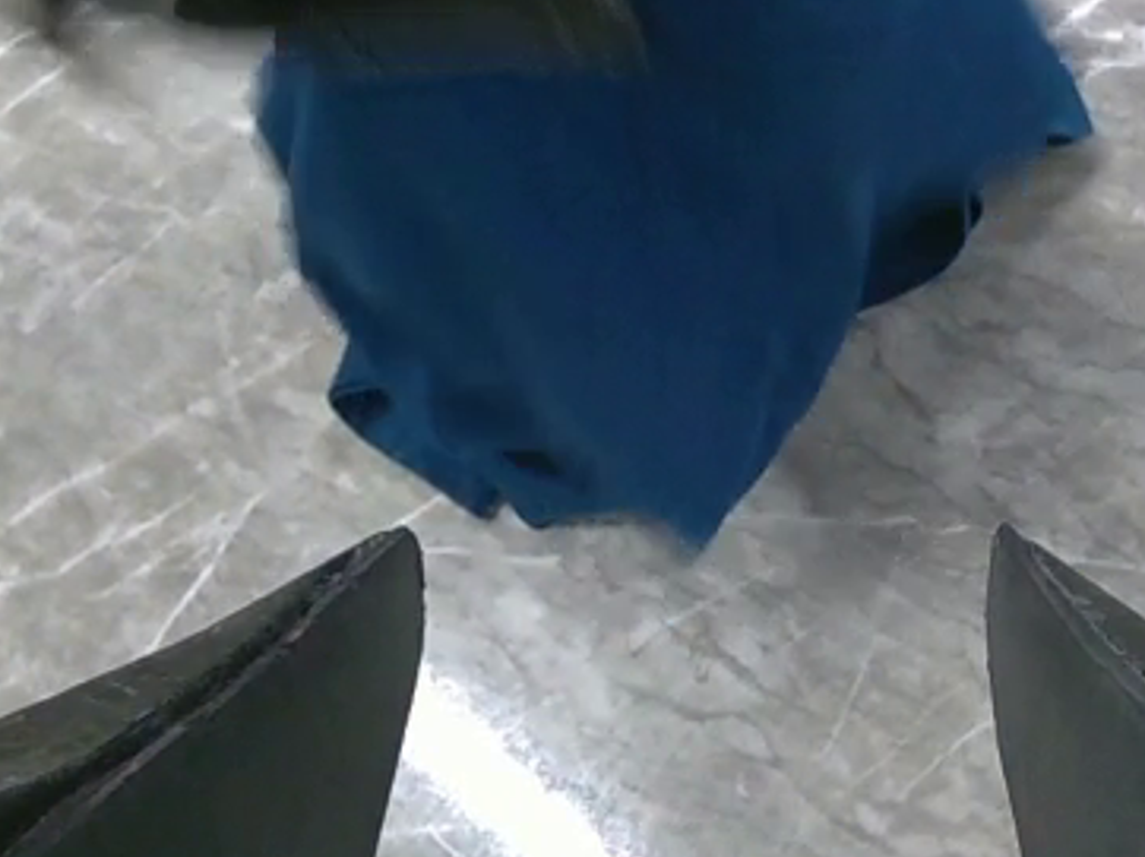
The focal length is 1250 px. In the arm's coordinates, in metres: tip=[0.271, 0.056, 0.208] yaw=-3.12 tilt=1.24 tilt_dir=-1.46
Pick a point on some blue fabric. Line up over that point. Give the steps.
Blue fabric: pixel (596, 283)
Spot straight below the gripper: (916, 731)
Gap right in the image ≈ -0.049 m
Gap up in the image ≈ 0.082 m
Image right, in the arm's axes = (cos(yaw), sin(yaw)) = (cos(-3.12), sin(-3.12)) = (-1.000, -0.022)
Image up, in the arm's axes = (-sin(yaw), cos(yaw)) = (0.022, -1.000)
Move = gap right · image right + gap up · image up = -0.049 · (-1.000, -0.022) + 0.082 · (0.022, -1.000) = (0.051, -0.081) m
Target = tip + move = (0.271, 0.056) + (0.051, -0.081) = (0.322, -0.025) m
Distance to move = √(0.051² + (-0.081)²) = 0.096 m
Lined up already (within 0.02 m)? 0.096 ≥ 0.02, so no
